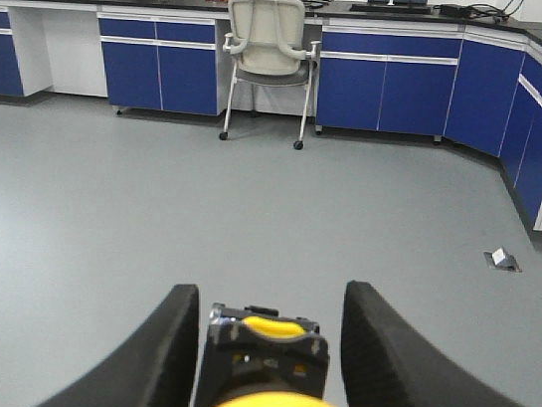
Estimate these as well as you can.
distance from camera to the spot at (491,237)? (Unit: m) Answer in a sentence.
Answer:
The spot at (491,237) has a depth from the camera of 2.14 m.
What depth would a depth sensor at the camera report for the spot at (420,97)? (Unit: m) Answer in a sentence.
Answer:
From the lens, the spot at (420,97) is about 2.97 m away.
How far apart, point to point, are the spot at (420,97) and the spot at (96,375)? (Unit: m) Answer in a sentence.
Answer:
The vector from the spot at (420,97) to the spot at (96,375) has a length of 3.10 m.
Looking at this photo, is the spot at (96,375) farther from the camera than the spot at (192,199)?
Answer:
nope
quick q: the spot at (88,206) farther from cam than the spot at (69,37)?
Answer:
nope
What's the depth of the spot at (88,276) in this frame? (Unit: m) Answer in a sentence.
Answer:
The depth at the spot at (88,276) is 1.81 m.
